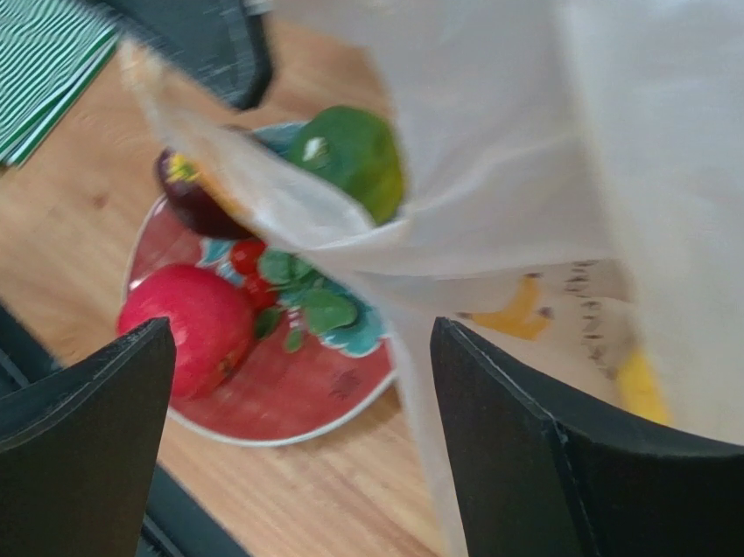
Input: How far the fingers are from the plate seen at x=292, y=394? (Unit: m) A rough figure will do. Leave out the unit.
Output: 0.20
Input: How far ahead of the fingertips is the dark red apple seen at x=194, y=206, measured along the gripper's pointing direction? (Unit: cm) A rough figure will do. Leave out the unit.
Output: 16
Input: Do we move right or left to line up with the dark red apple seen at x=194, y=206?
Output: left
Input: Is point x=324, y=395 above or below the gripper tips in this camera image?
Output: below
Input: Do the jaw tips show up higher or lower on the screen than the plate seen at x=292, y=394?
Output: higher
